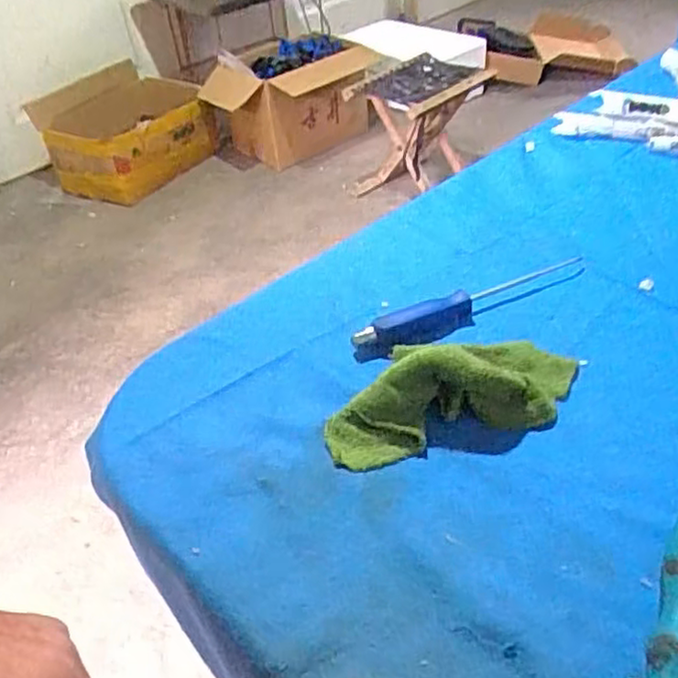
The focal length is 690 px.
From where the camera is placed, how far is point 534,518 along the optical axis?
0.372 meters

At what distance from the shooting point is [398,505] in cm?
38.3

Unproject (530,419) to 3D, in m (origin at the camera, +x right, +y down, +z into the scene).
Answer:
(0.115, 0.048, 0.415)

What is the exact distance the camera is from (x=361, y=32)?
2.643 meters

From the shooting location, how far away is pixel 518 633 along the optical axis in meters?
0.322

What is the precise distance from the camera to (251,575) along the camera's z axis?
0.358m

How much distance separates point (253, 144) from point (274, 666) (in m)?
2.030

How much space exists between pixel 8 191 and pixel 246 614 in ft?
7.088

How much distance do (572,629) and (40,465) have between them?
118.7 centimetres

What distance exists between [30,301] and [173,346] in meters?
1.380

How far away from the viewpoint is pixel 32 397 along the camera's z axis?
1.434m

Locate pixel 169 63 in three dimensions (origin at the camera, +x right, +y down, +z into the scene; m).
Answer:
(-0.549, -0.889, 2.231)

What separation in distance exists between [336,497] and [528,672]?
0.440 ft

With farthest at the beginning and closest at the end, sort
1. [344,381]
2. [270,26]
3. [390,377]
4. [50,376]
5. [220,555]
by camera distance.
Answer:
[270,26] → [50,376] → [344,381] → [390,377] → [220,555]

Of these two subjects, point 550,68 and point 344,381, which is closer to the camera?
point 344,381

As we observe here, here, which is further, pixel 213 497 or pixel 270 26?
pixel 270 26

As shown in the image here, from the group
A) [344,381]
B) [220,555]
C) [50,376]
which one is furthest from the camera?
[50,376]

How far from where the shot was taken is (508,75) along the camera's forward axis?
243.3 centimetres

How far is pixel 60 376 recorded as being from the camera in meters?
1.493

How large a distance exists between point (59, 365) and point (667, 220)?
1297 mm

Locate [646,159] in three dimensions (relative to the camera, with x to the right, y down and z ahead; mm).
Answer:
(292, -170, 657)

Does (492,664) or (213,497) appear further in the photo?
(213,497)

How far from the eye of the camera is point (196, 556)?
14.55 inches
